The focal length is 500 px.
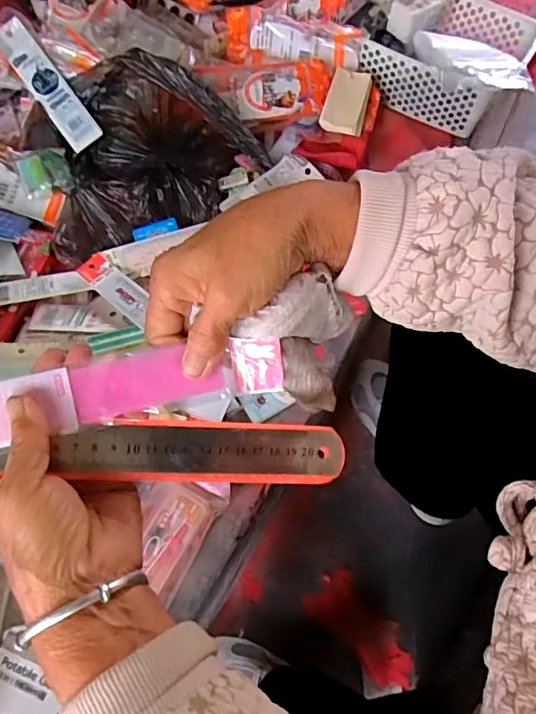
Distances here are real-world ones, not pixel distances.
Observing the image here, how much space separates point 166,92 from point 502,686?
0.707 m

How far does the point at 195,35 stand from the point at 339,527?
30.80 inches

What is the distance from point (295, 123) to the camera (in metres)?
0.734

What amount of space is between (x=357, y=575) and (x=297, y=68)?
0.727 metres

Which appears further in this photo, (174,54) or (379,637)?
(174,54)

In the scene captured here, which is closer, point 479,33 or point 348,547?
point 348,547

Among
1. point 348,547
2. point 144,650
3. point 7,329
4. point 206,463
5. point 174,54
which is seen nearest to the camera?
point 144,650

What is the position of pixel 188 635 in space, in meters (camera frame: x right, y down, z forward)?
(-0.039, 0.136, 0.242)

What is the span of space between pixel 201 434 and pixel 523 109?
111.1 centimetres

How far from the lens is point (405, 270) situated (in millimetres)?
270

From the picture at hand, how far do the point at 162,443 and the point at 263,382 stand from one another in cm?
7.0

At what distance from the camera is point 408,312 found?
11.24 inches

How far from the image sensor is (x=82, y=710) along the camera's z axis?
0.674 feet

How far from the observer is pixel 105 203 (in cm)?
64.0

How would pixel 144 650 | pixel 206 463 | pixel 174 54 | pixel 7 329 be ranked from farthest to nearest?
pixel 174 54, pixel 7 329, pixel 206 463, pixel 144 650

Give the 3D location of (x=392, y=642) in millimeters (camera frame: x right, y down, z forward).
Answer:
(156, 358, 624)

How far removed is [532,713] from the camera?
0.584 feet

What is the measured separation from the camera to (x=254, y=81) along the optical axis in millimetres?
728

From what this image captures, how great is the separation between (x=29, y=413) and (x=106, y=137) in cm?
54.7

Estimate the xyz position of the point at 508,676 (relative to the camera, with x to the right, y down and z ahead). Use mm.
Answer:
(97, 129, 200)

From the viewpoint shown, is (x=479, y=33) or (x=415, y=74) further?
(x=479, y=33)

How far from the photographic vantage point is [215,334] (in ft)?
0.885

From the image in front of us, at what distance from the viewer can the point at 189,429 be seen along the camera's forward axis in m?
0.287
